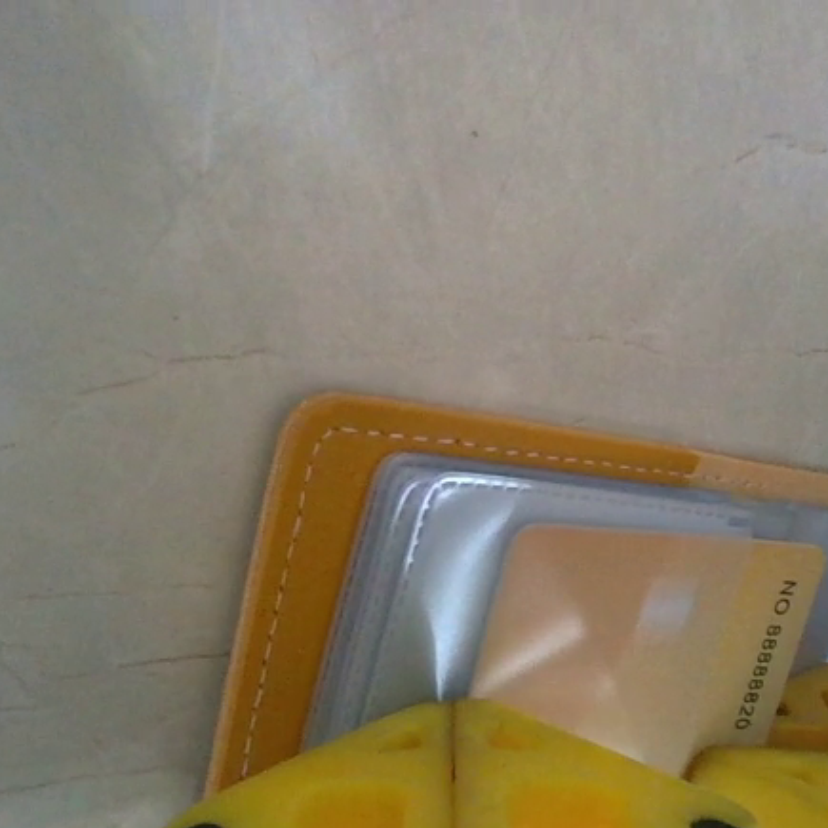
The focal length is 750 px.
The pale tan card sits 99 millimetres from the camera.
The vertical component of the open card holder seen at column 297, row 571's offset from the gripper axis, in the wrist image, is 26 millimetres up.
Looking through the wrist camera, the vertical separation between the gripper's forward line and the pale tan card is 8 millimetres up.
